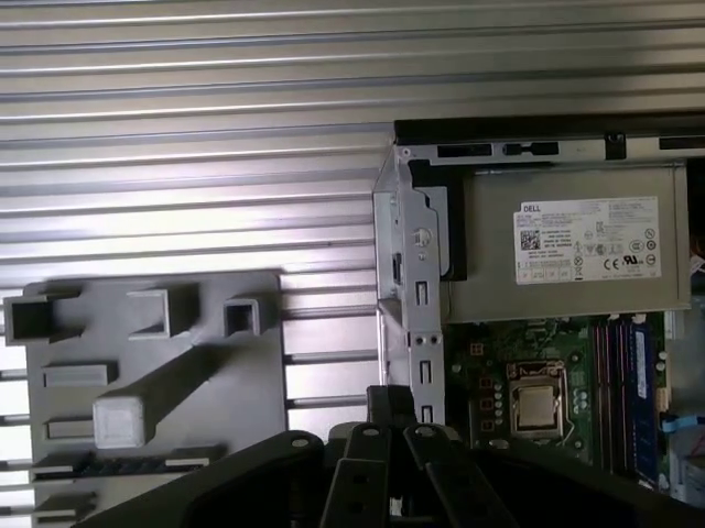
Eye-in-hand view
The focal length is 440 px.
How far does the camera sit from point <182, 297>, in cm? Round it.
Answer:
36 cm
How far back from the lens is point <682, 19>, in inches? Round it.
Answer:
15 in
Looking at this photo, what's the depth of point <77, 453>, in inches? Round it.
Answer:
14 in
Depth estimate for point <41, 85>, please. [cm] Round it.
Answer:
37 cm
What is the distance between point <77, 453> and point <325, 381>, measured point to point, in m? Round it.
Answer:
0.22 m
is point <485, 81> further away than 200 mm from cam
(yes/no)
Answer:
yes
